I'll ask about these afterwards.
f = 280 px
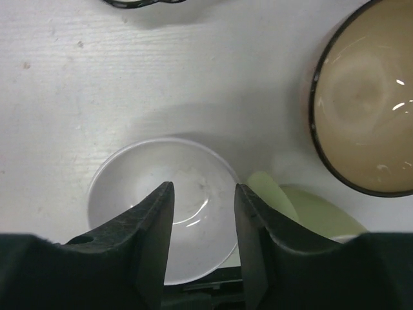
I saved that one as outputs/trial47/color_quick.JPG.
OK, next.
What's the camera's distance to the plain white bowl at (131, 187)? About 23 cm
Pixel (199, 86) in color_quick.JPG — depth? About 22 cm
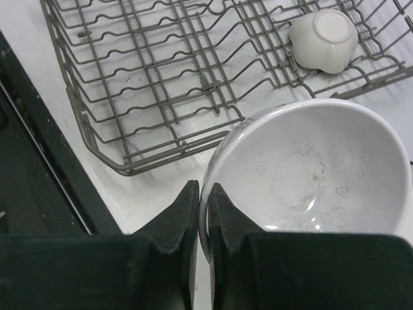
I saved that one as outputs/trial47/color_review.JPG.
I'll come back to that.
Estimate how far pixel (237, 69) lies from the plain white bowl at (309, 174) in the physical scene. About 26 cm
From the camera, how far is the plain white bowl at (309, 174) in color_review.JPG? About 18 cm
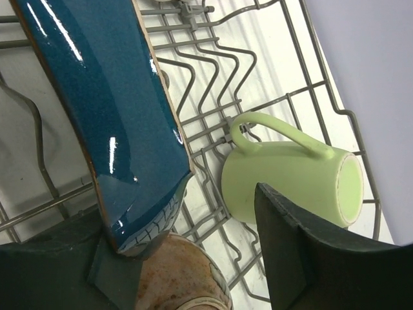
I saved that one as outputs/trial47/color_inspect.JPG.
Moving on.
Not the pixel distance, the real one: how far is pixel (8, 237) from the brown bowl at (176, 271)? About 10 cm
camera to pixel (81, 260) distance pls About 6 cm
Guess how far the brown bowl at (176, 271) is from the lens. About 16 cm
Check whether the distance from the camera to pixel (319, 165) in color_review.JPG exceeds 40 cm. No
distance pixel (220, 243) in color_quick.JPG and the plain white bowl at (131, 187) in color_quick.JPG About 9 cm
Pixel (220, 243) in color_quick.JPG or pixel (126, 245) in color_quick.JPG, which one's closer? Pixel (126, 245) in color_quick.JPG
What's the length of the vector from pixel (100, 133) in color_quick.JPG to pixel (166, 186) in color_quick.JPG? About 12 cm
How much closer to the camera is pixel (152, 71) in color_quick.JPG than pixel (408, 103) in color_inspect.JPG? 23 cm
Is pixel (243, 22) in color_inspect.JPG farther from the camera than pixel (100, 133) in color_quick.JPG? Yes
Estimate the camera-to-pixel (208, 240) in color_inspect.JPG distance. About 26 cm
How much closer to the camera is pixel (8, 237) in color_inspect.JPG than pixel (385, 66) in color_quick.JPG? 5 cm
